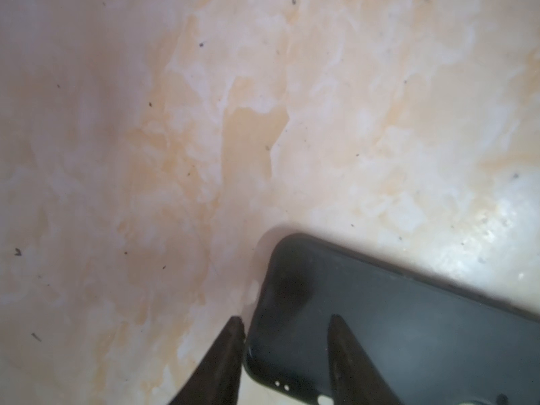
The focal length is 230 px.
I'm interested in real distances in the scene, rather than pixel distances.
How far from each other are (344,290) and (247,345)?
5.6cm

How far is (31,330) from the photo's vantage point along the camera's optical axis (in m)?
0.14

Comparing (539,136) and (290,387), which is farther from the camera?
(290,387)

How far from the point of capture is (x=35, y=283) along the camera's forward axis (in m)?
0.14

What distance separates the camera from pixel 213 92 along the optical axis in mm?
107

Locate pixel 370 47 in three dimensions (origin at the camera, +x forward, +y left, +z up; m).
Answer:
(0.094, -0.043, 0.062)

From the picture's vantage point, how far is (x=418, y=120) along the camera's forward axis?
9.5cm

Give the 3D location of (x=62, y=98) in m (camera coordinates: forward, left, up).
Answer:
(0.120, 0.102, 0.048)

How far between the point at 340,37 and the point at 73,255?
169 millimetres

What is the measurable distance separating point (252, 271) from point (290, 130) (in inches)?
2.63

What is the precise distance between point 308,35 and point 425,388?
0.16m

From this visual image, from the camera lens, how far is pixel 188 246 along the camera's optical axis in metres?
0.12

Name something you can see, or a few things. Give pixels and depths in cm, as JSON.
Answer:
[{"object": "case", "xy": [429, 322], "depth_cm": 10.0}]

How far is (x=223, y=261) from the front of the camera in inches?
4.65

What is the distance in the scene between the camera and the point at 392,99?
95mm

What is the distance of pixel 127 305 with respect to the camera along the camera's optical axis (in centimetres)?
13.1

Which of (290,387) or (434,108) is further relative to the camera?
(290,387)

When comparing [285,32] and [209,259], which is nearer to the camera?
[285,32]
